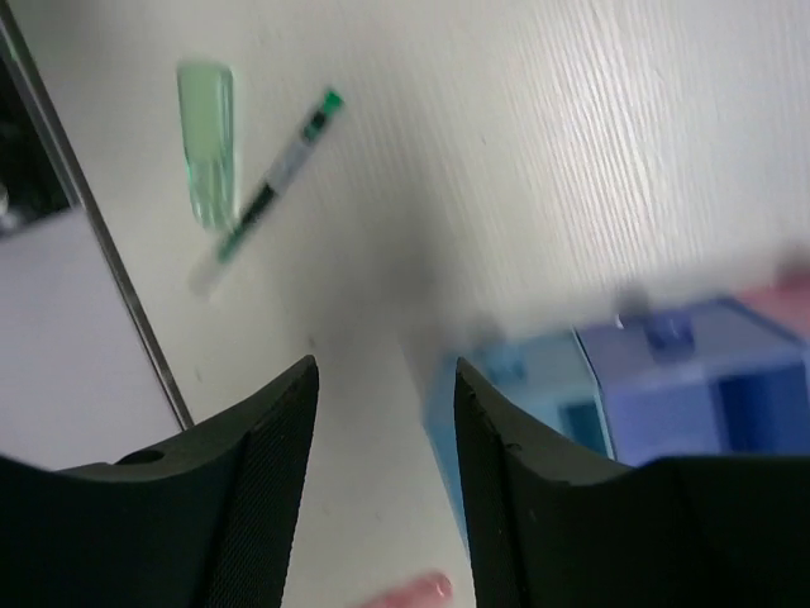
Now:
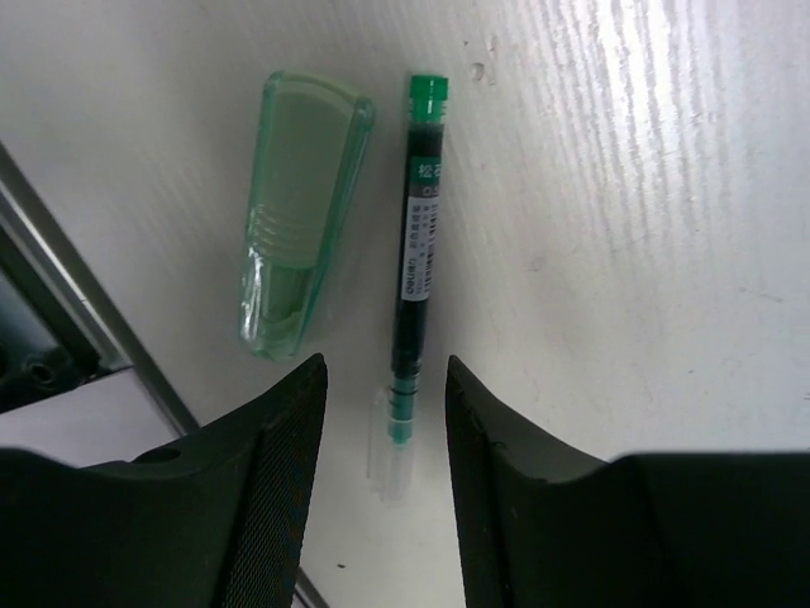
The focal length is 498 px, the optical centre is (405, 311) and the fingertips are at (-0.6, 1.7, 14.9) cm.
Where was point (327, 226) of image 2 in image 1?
[223, 139]
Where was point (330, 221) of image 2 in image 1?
[224, 135]
